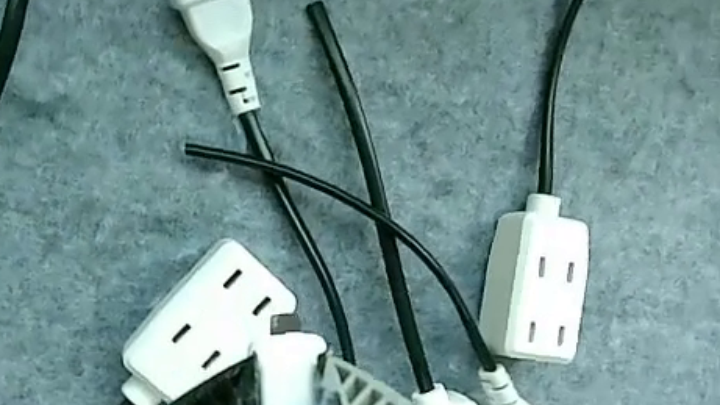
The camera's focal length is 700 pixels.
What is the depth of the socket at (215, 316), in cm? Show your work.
Real span: about 5.7 cm
Endpoints: (132, 400), (264, 268)
Span in pixels = sqrt((264 - 132)^2 + (400 - 268)^2) = 187 px
Distance from the camera = focal length * real span / span in pixels = 700 * 5.7 / 187 = 21.3 cm
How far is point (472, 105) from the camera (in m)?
0.24
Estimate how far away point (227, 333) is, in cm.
21.0
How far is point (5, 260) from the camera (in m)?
0.21
